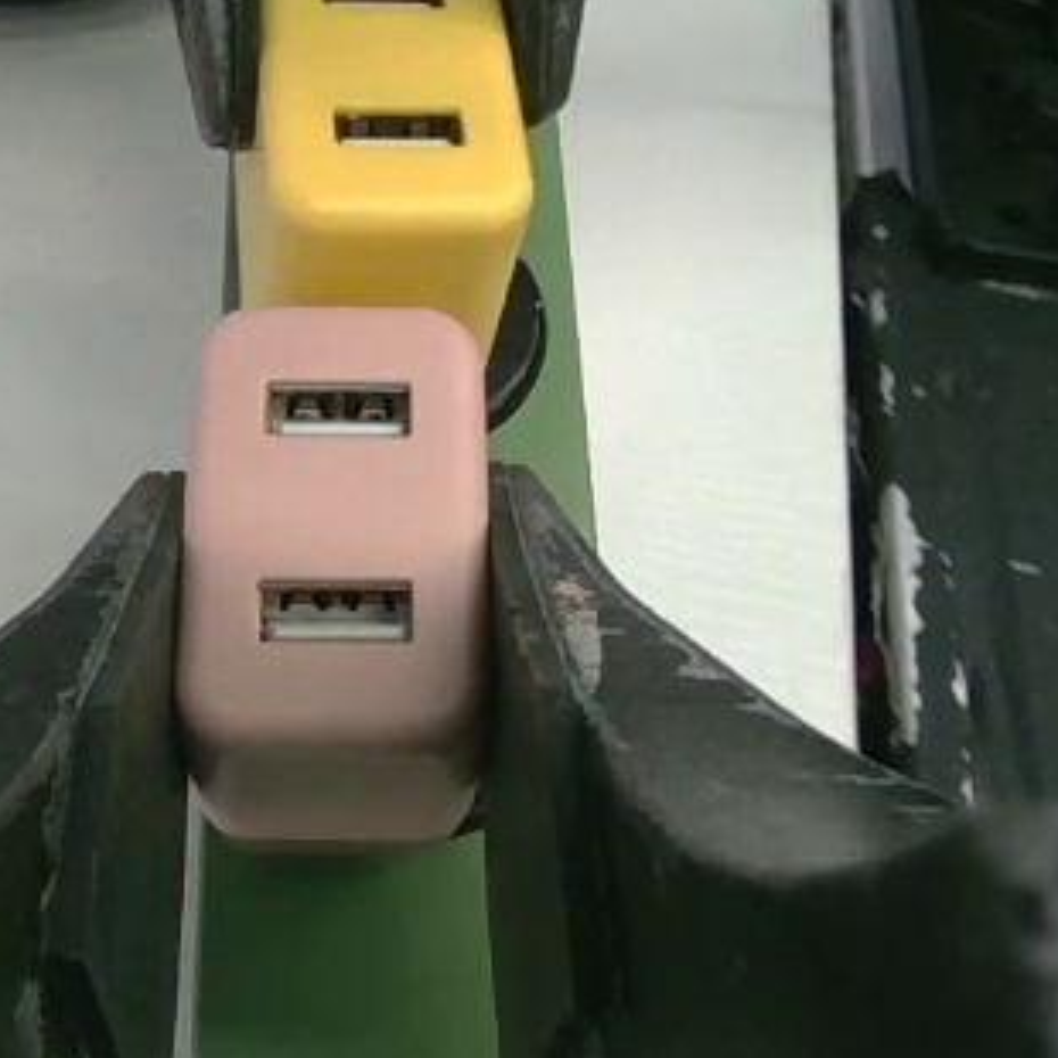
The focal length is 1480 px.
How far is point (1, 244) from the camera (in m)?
0.287
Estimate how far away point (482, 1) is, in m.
0.148
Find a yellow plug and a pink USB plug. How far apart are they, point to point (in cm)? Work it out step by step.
Yellow plug: at (383, 175), depth ≈ 13.8 cm
Pink USB plug: at (332, 575), depth ≈ 11.8 cm
Difference in the image plane ≈ 3.4 cm
Depth difference = 13.8 - 11.8 = 2.0 cm
Total distance = √(difference in the image plane² + depth difference²) = √(3.4² + 2.0²) = 3.9 cm
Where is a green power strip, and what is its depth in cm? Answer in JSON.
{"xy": [342, 940], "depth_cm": 14.5}
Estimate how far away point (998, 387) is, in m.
0.271
